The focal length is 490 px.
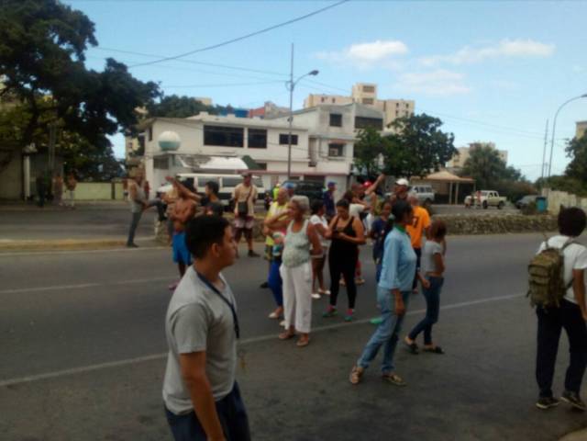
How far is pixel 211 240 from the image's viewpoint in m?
2.21

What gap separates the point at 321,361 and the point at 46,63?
22.2 metres

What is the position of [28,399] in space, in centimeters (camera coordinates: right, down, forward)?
(-219, 148, 405)

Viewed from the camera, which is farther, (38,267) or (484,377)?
(38,267)

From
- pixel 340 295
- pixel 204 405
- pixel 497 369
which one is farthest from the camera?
pixel 340 295

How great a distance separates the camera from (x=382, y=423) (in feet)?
12.8

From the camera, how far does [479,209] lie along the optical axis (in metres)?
46.8

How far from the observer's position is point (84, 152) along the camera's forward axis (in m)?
38.5

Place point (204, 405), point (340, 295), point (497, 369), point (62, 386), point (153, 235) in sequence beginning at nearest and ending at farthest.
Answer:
point (204, 405)
point (62, 386)
point (497, 369)
point (340, 295)
point (153, 235)

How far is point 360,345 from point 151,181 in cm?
3664

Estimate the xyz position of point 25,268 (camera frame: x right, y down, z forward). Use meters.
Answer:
(-4.91, 0.88, 8.95)

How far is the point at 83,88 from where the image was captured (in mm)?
24391

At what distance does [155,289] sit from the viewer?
784 cm

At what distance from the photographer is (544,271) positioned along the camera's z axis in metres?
3.99

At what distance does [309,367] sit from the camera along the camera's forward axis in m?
4.98

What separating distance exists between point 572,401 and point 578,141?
47723 millimetres

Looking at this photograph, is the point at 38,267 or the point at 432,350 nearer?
the point at 432,350

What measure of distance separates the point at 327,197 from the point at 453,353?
8.21m

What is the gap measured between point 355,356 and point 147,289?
154 inches

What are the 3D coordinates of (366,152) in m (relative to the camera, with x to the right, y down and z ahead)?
(6.38, -5.90, 42.78)

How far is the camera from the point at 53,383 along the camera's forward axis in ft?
14.3

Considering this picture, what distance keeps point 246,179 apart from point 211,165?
22186mm

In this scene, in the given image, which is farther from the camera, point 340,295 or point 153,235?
point 153,235
